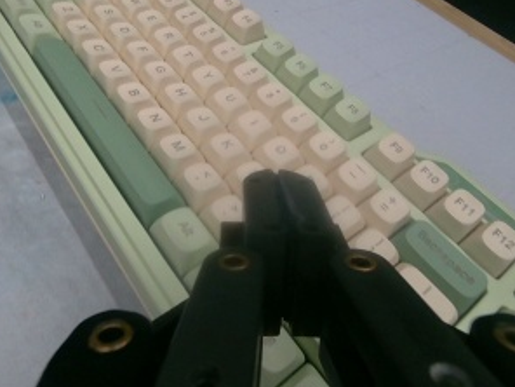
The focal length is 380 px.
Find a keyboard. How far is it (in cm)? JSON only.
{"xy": [176, 98], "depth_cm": 17.6}
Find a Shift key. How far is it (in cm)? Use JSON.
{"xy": [428, 250], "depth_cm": 14.5}
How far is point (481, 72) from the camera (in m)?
0.32
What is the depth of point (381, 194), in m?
0.16
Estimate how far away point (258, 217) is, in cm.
8.5
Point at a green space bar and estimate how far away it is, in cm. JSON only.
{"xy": [152, 196], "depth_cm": 14.3}
